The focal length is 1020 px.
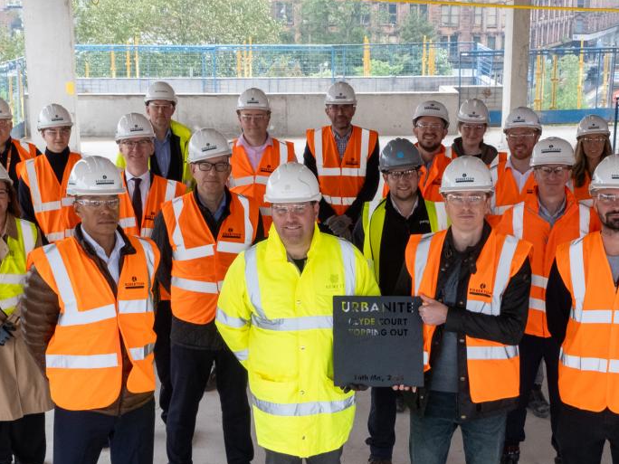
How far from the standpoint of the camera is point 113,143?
68.1 ft

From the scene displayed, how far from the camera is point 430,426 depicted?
4.32 meters

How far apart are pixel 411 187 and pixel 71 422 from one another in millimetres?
2080

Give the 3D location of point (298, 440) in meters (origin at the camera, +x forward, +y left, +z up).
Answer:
(4.14, 0.05, -0.85)

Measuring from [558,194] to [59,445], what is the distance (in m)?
2.87

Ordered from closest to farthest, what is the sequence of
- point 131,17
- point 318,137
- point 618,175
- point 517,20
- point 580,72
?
point 618,175, point 318,137, point 517,20, point 580,72, point 131,17

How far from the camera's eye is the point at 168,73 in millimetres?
27185

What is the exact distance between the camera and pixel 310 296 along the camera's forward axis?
407 cm

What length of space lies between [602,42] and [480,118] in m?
50.9

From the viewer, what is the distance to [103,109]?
21.8 meters

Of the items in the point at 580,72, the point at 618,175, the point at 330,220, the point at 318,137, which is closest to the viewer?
the point at 618,175

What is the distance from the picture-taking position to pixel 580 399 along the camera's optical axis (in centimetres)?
419

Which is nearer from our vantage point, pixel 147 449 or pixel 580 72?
pixel 147 449

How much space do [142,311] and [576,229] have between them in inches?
90.0

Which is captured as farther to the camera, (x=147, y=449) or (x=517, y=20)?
(x=517, y=20)

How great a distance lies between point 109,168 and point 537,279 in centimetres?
226

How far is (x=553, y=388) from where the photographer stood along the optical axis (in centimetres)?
518

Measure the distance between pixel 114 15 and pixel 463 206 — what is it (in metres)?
40.2

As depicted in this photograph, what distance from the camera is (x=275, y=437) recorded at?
418 centimetres

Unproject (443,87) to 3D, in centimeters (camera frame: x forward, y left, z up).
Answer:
(2413, -315, 338)

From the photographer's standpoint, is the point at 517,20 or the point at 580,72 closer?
the point at 517,20

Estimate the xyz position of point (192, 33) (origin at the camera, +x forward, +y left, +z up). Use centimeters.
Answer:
(4394, 498, 840)

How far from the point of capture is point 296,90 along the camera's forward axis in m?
26.5
